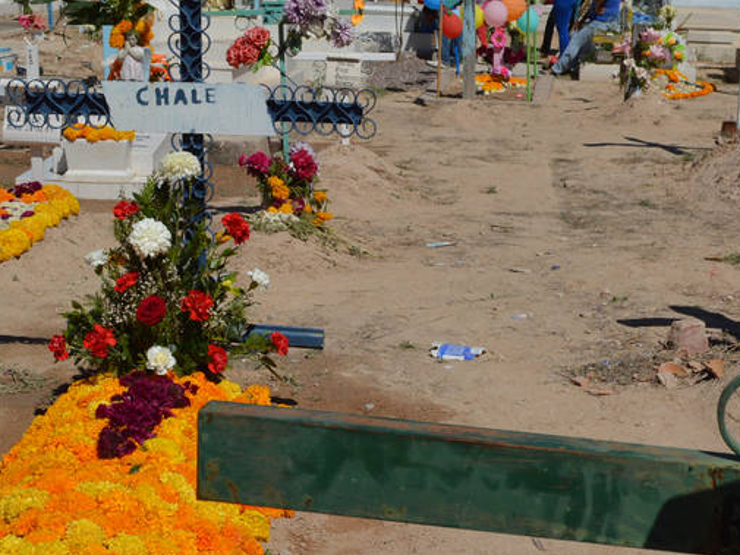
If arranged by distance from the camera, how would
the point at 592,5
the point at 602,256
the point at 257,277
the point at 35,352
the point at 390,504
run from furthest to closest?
1. the point at 592,5
2. the point at 602,256
3. the point at 35,352
4. the point at 257,277
5. the point at 390,504

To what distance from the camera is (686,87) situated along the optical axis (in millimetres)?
18634

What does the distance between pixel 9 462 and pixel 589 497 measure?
13.5 feet

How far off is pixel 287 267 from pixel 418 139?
20.5 feet

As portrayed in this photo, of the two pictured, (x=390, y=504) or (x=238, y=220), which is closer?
(x=390, y=504)

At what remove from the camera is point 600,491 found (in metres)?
1.72

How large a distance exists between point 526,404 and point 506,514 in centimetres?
483

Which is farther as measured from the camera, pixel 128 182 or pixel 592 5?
pixel 592 5

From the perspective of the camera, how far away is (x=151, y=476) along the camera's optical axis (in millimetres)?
5066

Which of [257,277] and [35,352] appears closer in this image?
[257,277]

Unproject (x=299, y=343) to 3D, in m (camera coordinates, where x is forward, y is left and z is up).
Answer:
(6.98, 0.35, -0.33)

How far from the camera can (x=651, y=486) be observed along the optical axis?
1703mm

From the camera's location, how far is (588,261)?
9.78m

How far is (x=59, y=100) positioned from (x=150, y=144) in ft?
13.7

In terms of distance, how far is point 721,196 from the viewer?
39.2 feet

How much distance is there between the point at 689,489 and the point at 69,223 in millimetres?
8502

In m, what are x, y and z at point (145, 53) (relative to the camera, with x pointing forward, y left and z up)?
(9.84, 1.51, 1.52)

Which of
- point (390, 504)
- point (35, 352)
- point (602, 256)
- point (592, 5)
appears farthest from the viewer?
point (592, 5)

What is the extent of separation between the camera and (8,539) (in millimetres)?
4631

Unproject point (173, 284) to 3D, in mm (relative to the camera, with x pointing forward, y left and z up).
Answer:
(5986, 823, -37)

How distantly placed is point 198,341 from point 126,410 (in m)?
0.76

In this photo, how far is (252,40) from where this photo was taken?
1041 centimetres

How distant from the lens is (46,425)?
18.6 ft
